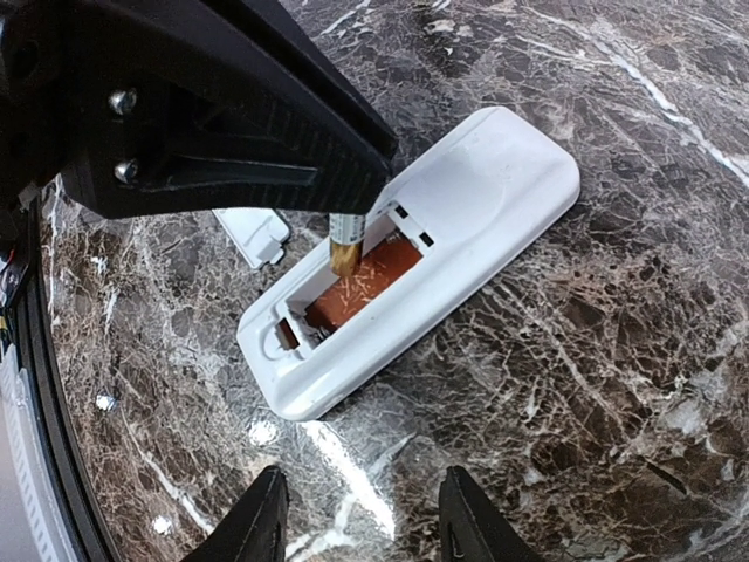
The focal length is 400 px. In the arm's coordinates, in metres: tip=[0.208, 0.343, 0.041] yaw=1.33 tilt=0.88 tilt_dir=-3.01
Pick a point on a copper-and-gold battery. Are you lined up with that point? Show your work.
Copper-and-gold battery: at (346, 227)
Going straight down, the gripper lands at: (404, 471)
Gap right in the picture ≈ 0.000 m
Gap up in the picture ≈ 0.069 m
Picture right, in the arm's axes = (cos(yaw), sin(yaw)) = (cos(1.33), sin(1.33)) = (0.238, 0.971)
Picture up, in the arm's axes = (-sin(yaw), cos(yaw)) = (-0.971, 0.238)
Move = gap right * picture right + gap up * picture up = 0.000 * (0.238, 0.971) + 0.069 * (-0.971, 0.238) = (-0.067, 0.016) m
Goal = tip + move = (0.208, 0.343) + (-0.067, 0.016) = (0.141, 0.359) m
Length of the move = sqrt((-0.067)^2 + 0.016^2) = 0.069 m
Lined up (within 0.02 m)? 0.069 >= 0.02, so no
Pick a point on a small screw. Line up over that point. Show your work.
Small screw: at (123, 100)
Going straight down, the gripper lands at: (404, 471)
Gap right in the picture ≈ -0.023 m
Gap up in the picture ≈ 0.077 m
Picture right, in the arm's axes = (cos(yaw), sin(yaw)) = (cos(1.33), sin(1.33)) = (0.238, 0.971)
Picture up, in the arm's axes = (-sin(yaw), cos(yaw)) = (-0.971, 0.238)
Move = gap right * picture right + gap up * picture up = -0.023 * (0.238, 0.971) + 0.077 * (-0.971, 0.238) = (-0.080, -0.004) m
Goal = tip + move = (0.208, 0.343) + (-0.080, -0.004) = (0.128, 0.339) m
Length of the move = sqrt((-0.080)^2 + (-0.004)^2) = 0.080 m
Lined up to begin with (within 0.02 m)? 0.080 >= 0.02, so no
